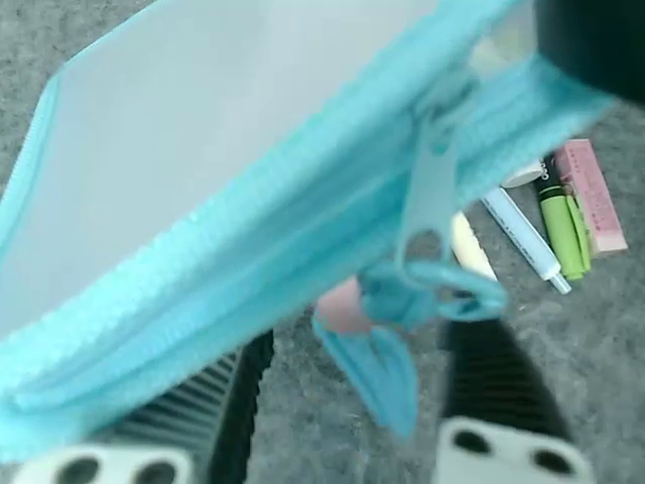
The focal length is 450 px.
For this image, determine the depth of point 607,450. (Unit: millimeters) Digits only.

185

How far is point 28,64 from me, looking through this camera in millimeters? Digits only.

232

what is distance of point 501,470 to the camera
(Unit: millimeters) Digits only.

68

Estimate how far from the lens point 313,410 is. (Unit: millimeters) Digits only.

182

point 319,461 further from lens than point 516,294

Nope.

Can you tell how far point 99,54 is from the camera in millimeters? Digits only.

235

